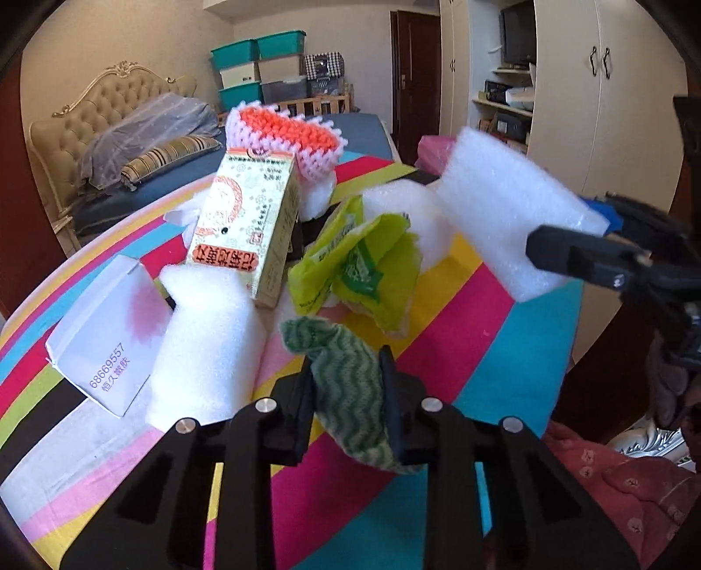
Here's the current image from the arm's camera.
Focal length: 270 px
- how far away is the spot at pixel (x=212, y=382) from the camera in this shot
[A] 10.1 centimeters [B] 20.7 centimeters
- A
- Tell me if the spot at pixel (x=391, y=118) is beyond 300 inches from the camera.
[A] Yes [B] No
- B
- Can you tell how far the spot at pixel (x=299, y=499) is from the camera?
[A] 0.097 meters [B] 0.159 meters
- A
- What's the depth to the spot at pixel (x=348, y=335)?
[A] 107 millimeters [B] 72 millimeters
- A
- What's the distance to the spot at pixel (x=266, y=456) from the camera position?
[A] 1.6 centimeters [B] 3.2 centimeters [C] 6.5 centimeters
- C
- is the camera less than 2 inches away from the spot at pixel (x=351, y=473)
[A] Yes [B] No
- B
